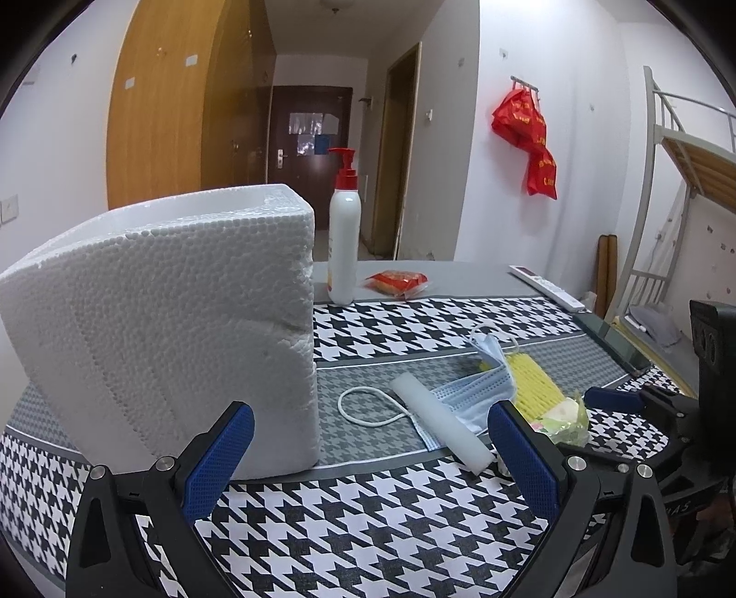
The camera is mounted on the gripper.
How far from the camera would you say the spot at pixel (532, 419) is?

20.4 cm

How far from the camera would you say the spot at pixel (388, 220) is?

272.0 cm

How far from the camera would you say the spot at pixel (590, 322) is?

37.4 cm

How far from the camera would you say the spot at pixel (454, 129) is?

122.6 cm

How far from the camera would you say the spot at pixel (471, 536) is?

13.1 cm

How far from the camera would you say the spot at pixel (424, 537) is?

13.3 cm

